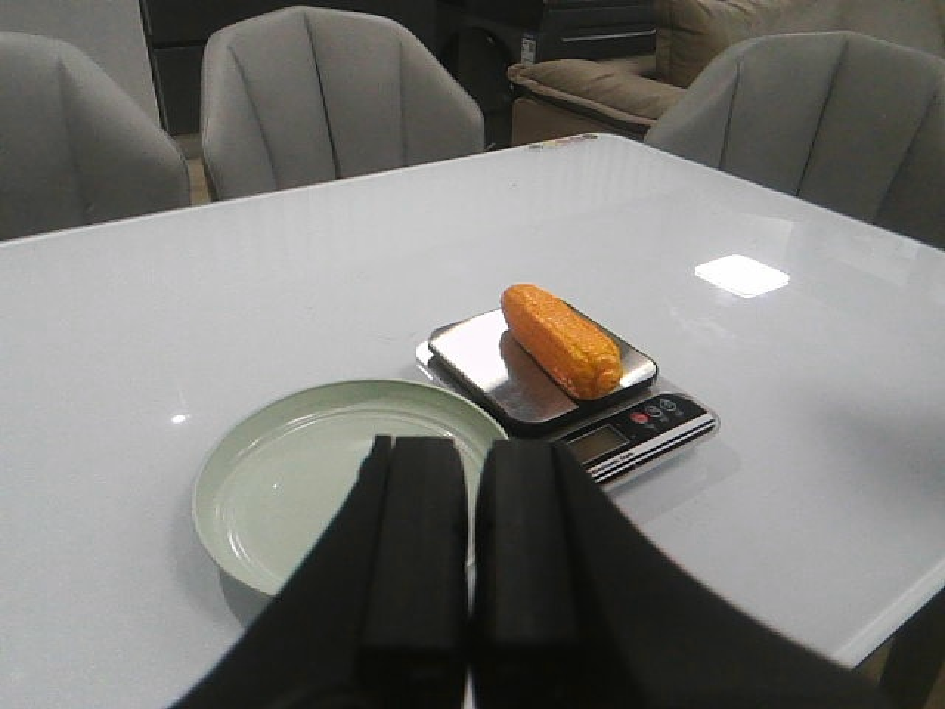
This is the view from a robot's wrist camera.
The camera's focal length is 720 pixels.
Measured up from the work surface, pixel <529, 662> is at 0.270 meters.
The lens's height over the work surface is 0.340 meters.
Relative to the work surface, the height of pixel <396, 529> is 0.273 meters.
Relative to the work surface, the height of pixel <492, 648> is 0.271 meters.
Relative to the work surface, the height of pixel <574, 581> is 0.272 meters.
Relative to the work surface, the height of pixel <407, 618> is 0.277 meters.
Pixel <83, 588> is 0.000 meters above the work surface.
